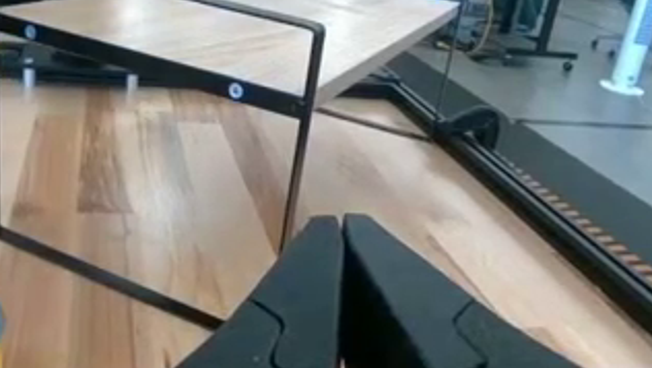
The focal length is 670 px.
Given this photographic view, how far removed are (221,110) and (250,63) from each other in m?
0.355

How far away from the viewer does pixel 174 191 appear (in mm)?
515

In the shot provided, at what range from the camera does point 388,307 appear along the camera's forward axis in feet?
0.253

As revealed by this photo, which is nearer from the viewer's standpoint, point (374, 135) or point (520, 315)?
point (520, 315)

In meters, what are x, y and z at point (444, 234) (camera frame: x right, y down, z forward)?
(0.090, 0.038, 0.529)

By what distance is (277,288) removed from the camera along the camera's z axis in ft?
0.253

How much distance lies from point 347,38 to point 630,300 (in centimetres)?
25.8

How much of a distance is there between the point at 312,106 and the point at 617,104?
4035 millimetres

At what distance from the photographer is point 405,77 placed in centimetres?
83.7

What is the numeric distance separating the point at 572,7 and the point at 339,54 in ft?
15.586

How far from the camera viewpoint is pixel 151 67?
1.086 feet

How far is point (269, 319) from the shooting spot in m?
0.069

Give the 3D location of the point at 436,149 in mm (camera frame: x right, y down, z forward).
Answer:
(109, -36, 686)

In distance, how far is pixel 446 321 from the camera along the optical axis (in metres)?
0.071

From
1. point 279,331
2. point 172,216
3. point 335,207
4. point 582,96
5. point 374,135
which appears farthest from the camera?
point 582,96

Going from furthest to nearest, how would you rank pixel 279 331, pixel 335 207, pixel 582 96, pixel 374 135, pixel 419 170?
pixel 582 96 > pixel 374 135 > pixel 419 170 > pixel 335 207 > pixel 279 331

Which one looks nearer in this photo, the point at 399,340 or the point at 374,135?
the point at 399,340

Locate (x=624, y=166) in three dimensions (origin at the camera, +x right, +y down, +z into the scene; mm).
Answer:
(1342, -87, 3149)

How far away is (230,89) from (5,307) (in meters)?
0.177

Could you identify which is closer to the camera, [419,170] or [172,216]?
[172,216]

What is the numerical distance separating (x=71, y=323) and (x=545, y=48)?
4215mm

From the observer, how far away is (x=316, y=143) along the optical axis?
2.140 feet

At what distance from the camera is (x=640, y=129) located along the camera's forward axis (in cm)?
371.5
